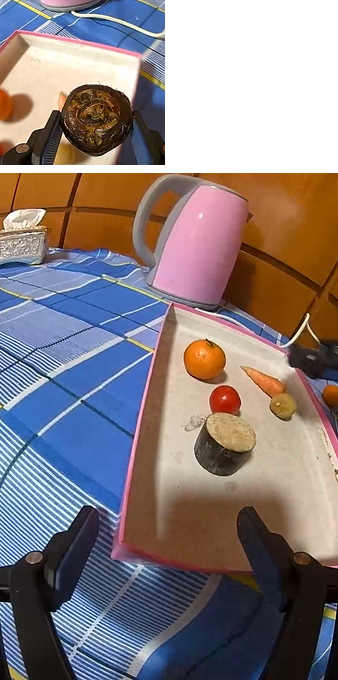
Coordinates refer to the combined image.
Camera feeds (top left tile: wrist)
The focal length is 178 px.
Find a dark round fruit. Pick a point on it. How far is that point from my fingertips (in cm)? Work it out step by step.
Where the fingertips would meet: pixel (96, 116), depth: about 12.9 cm
Dark round fruit: pixel (96, 119), depth: about 10.2 cm
Ahead = object depth - fingertip depth = 10.2 - 12.9 = -2.7 cm
Right of the fingertips: about -0.1 cm
Down from the fingertips: about -0.5 cm
Total distance = sqrt(ahead^2 + right^2 + down^2) = sqrt((-2.7)^2 + (-0.1)^2 + (-0.5)^2) = 2.7 cm
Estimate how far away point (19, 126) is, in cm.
18.0
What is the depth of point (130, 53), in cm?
20.7
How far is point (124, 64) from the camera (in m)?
0.213
